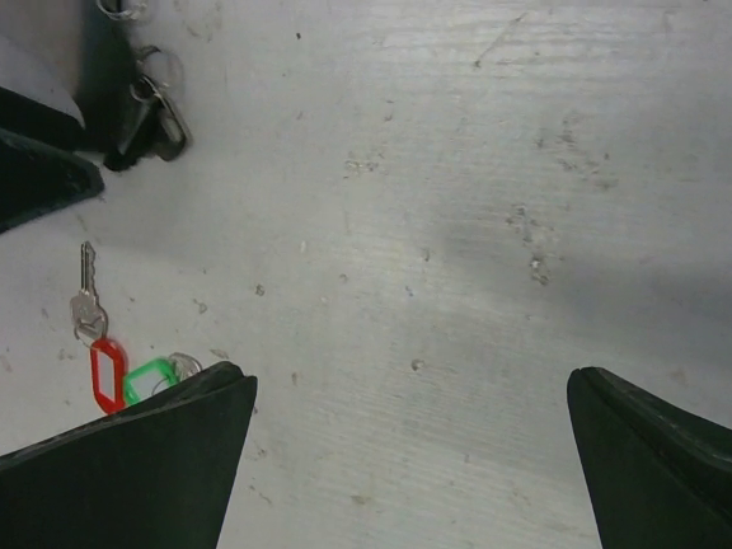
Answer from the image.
the red-tagged key at 107,352 left-right relation to gripper	Left
the silver key at 88,314 horizontal offset from tool tip	Left: 17.3 cm
the red-tagged key at 107,352 forward separation from the jaw tips along the gripper's axis	8.7 cm
